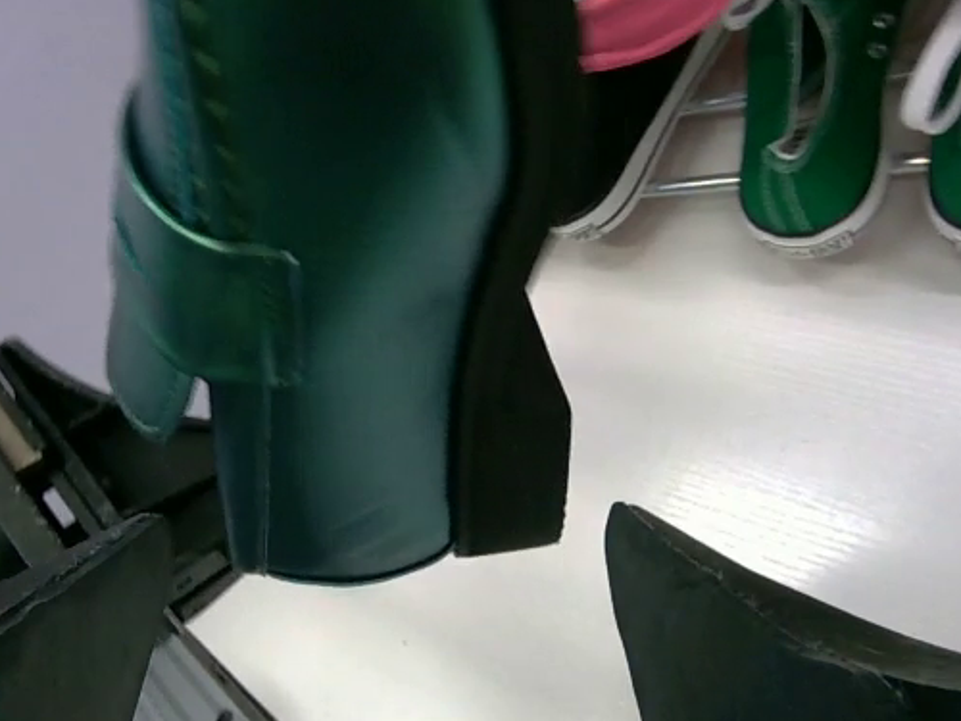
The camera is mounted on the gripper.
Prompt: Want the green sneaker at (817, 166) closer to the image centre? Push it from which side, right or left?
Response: right

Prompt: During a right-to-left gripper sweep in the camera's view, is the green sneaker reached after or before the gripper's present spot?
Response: before

